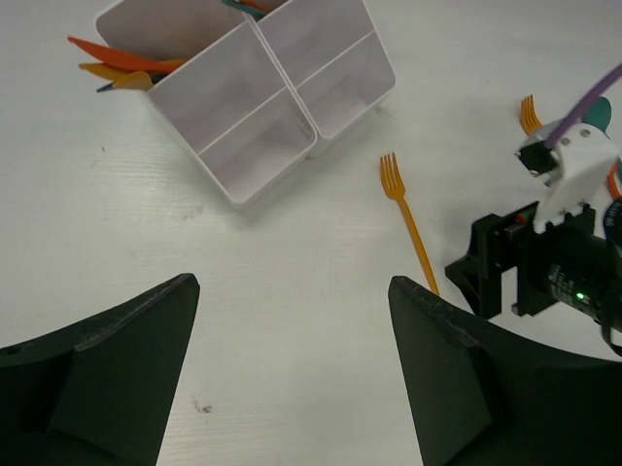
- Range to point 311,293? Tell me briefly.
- The z-distance from the camera to point 311,293 is 15.2 inches.
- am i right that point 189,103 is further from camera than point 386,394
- No.
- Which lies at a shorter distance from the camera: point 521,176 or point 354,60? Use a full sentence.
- When point 521,176 and point 354,60 are compared by distance to the camera, the closer is point 354,60.
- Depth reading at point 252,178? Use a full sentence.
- From where the picture was taken, point 252,178 is about 15.0 inches away.
